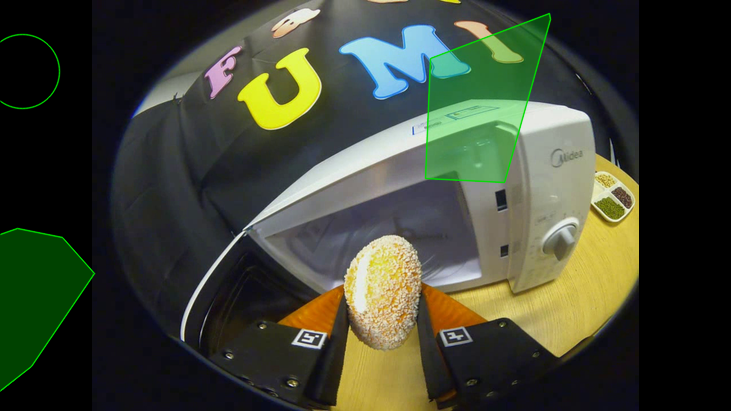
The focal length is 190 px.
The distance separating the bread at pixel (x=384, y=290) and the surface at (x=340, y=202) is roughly 8.5cm.
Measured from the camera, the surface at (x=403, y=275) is 11.2cm away.
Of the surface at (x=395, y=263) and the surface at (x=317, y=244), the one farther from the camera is the surface at (x=317, y=244).
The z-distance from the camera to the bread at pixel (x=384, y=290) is 10.5cm.
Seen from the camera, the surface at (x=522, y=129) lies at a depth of 6.6cm.
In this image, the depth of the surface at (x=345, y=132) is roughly 51.2cm.
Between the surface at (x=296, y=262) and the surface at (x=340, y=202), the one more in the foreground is the surface at (x=340, y=202).
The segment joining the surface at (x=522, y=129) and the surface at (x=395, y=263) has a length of 12.6cm.
